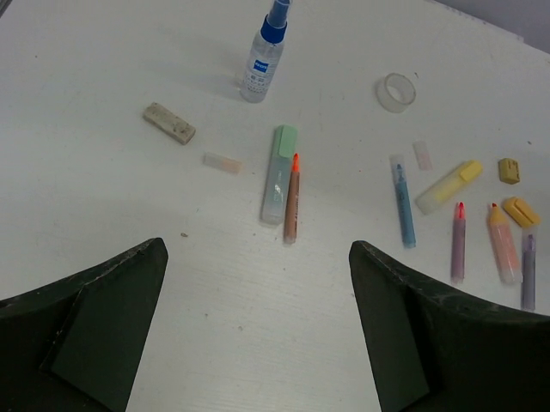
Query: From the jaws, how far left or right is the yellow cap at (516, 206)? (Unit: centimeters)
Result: Right 33.1 centimetres.
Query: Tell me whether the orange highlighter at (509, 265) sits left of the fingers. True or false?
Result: False.
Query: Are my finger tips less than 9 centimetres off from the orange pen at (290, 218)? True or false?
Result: False.
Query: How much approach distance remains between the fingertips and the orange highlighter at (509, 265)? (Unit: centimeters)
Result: Approximately 12.7 centimetres.
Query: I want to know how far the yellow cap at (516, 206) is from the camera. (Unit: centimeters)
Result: Approximately 44.0 centimetres.
